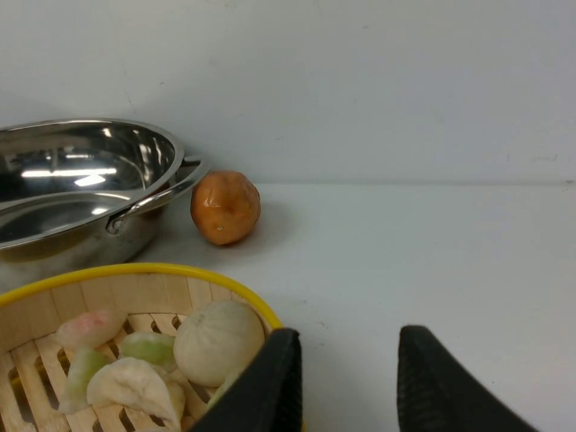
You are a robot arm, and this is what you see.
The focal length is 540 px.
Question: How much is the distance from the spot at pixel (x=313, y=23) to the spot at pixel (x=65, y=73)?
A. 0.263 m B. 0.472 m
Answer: A. 0.263 m

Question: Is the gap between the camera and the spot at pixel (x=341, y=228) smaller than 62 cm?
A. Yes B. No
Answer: A. Yes

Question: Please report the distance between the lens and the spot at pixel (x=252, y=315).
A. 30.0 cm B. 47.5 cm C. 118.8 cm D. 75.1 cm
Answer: A. 30.0 cm

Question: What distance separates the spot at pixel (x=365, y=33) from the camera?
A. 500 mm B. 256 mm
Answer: A. 500 mm

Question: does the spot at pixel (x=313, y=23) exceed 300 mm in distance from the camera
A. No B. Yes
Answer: B. Yes

